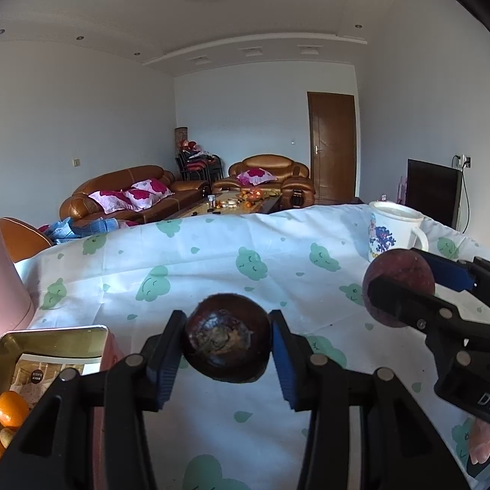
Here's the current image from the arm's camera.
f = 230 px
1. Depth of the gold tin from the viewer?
about 17.1 cm
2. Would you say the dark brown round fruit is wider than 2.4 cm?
yes
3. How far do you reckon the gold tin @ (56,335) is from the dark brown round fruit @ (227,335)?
about 18.8 cm
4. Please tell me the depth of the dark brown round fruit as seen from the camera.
about 9.5 cm
